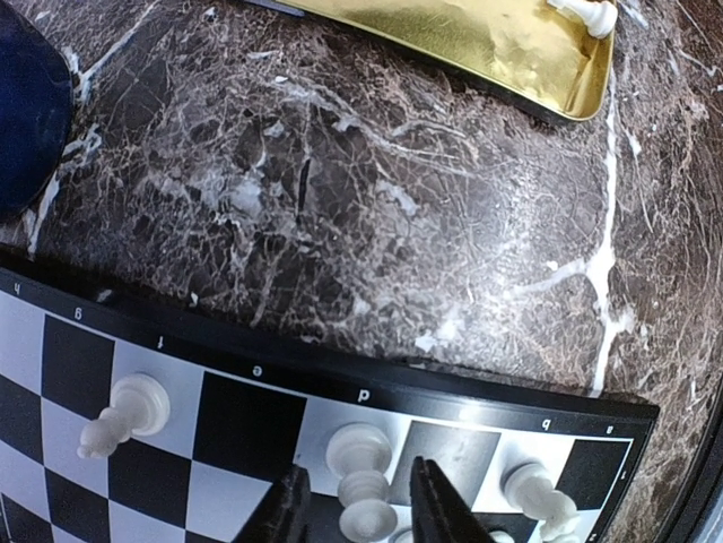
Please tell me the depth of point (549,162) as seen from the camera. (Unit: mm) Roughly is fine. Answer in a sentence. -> It's roughly 127 millimetres from the lens.
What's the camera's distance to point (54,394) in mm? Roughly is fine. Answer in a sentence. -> It's about 104 millimetres away.
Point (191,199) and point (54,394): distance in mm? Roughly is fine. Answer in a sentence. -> It comes to 86 millimetres.
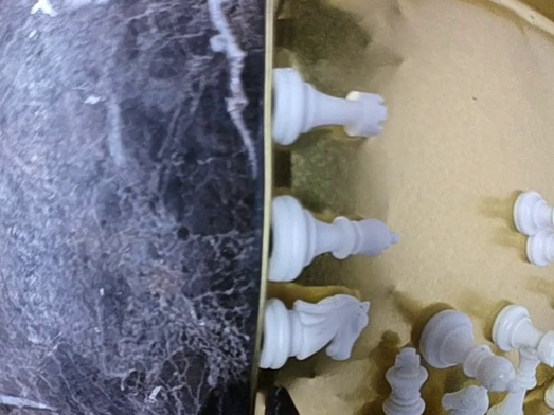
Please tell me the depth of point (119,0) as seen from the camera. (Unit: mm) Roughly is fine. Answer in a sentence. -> It's roughly 80 millimetres from the lens.
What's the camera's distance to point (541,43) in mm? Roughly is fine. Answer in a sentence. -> It's about 107 millimetres away.
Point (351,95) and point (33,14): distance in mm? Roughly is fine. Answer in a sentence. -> It comes to 89 millimetres.
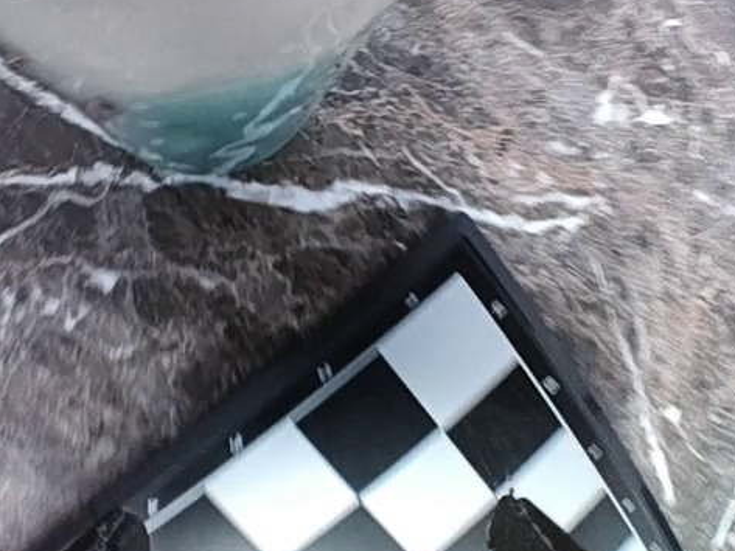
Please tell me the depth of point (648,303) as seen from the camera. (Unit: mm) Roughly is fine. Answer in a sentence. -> It's roughly 194 millimetres from the lens.
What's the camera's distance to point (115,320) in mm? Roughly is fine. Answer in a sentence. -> It's about 148 millimetres away.
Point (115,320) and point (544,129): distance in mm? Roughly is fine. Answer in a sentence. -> It comes to 160 millimetres.
